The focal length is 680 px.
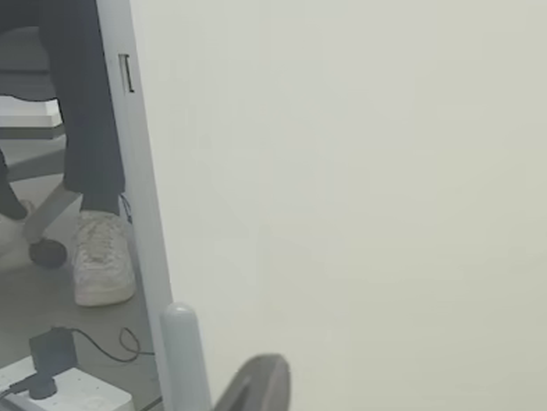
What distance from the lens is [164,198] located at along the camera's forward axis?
0.763 m

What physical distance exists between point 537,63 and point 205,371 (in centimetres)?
50.6

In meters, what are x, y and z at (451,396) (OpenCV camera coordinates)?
(0.214, 0.231, 0.795)

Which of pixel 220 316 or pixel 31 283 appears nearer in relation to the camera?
pixel 220 316

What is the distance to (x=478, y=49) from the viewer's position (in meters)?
0.662

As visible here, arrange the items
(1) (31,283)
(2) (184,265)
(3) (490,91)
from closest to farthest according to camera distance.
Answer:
(3) (490,91), (2) (184,265), (1) (31,283)

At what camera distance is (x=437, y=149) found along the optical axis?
0.700 meters

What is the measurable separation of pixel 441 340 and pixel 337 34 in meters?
0.354

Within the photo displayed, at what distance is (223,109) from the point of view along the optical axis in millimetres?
722

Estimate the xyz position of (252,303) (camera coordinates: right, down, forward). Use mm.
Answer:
(-23, 110, 788)

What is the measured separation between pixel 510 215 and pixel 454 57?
174 mm

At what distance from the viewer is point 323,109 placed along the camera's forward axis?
0.705 m

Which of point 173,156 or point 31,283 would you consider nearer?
point 173,156

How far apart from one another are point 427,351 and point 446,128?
265 millimetres

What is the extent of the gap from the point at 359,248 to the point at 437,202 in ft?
0.325

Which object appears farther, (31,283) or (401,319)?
(31,283)

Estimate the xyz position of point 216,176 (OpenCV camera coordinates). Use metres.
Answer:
(-0.055, -0.028, 0.745)

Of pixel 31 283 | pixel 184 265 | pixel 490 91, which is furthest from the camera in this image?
pixel 31 283

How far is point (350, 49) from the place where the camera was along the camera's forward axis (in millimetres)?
683

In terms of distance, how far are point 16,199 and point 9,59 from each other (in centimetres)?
29.0

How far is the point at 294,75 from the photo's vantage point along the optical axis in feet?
2.293

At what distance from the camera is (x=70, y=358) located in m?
1.129

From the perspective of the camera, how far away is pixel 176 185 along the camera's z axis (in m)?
0.755
